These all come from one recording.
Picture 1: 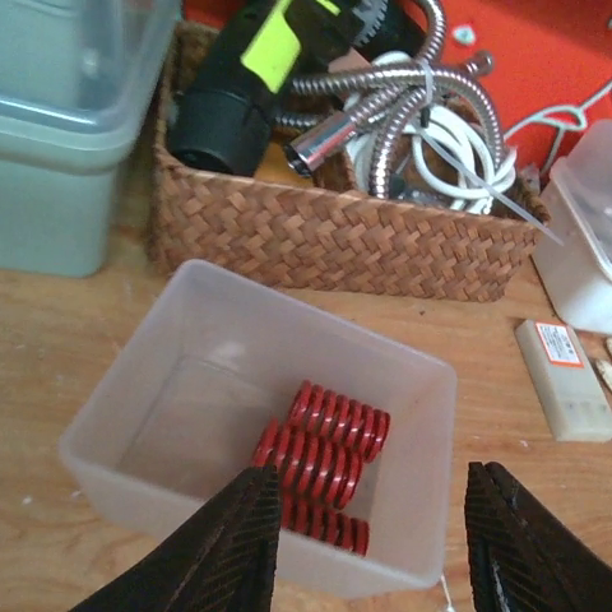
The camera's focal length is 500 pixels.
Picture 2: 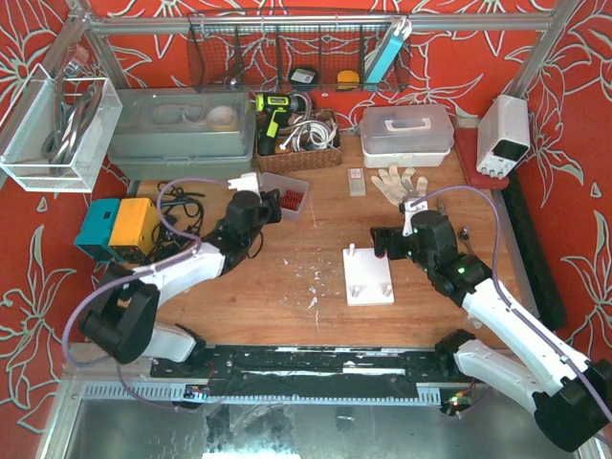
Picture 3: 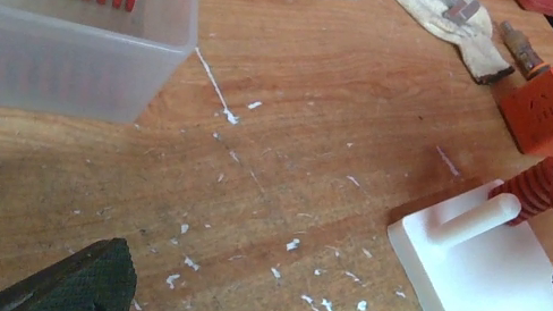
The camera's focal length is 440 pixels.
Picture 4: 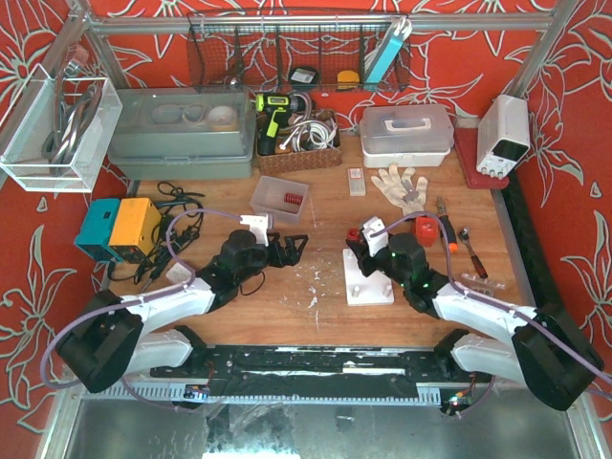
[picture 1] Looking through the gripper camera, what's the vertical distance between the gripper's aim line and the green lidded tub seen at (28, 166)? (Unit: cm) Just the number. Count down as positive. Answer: -3.7
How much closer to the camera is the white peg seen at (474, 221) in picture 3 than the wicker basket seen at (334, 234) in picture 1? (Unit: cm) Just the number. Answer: 6.2
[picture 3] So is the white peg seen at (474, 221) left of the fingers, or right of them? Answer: right
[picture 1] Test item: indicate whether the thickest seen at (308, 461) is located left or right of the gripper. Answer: left
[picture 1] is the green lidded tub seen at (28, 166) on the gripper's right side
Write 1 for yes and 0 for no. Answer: 0
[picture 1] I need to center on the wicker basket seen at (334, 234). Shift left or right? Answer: left
